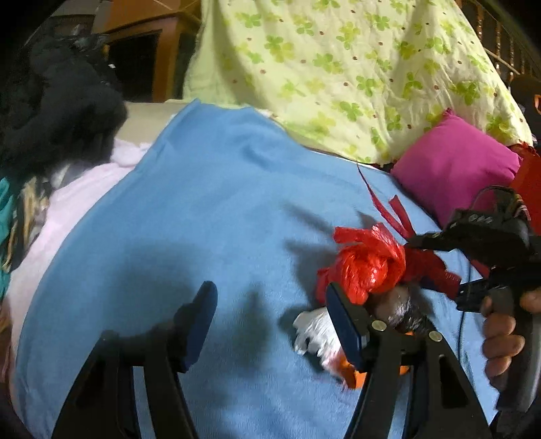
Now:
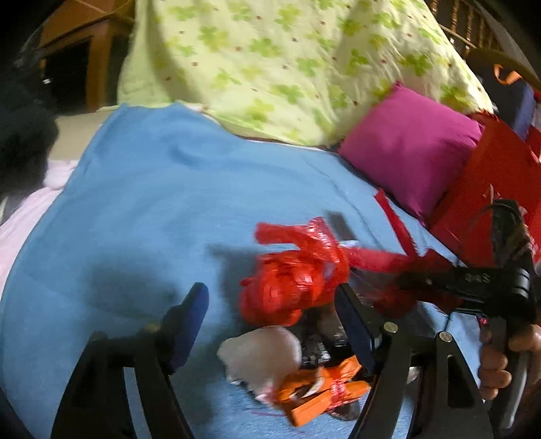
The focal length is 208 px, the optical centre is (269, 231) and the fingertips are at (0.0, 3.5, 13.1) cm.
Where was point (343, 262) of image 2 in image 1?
[401, 258]
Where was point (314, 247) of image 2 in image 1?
[377, 246]
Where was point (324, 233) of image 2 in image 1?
[384, 235]
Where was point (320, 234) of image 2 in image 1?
[381, 236]
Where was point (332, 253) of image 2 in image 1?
[392, 251]
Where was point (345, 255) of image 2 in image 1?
[402, 253]
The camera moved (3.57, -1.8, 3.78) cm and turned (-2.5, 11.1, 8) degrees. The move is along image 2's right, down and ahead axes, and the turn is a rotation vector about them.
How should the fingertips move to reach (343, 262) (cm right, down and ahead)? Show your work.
Match in image 1: (401, 258)
Lens distortion: noticeable, but triangulation still works here
With the camera's turn undone = (401, 258) rotated by (2.5, -11.1, -8) degrees = (351, 233)
Disparity in y = 233 - 262 = -29 px
Pixels from centre = 233 - 231 = 2 px
Depth = (focal length · move down - pixels from centre · move ahead) / disparity = (208 · (-1.8) - 2 · 3.78) / (-29) = (-374.4 - 7.56) / (-29) = -381.96 / (-29) = 13.2 cm
Right of the camera ≈ 4.9 cm
Down from the camera ≈ 2.1 cm
Offset = (right, down, depth) - fingertips = (4.9, 2.1, 13.2) - (0.0, 3.5, 13.1) = (4.9, -1.4, 0.1) cm
If I closed now, would that point be between the fingertips? maybe
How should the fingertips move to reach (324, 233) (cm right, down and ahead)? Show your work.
Match in image 1: (384, 235)
Lens distortion: too large to triangulate
Depth by eye ≈ 14.8 cm
Right of the camera = (x - centre x) · depth / focal length = (324 - 269) · 14.8 / 208 = 3.9 cm
Down from the camera = (y - centre y) · depth / focal length = (233 - 231) · 14.8 / 208 = 0.1 cm
Offset = (right, down, depth) - fingertips = (3.9, 0.1, 14.8) - (0.0, 3.5, 13.1) = (3.9, -3.4, 1.7) cm
If I closed now, would that point be between the fingertips? no
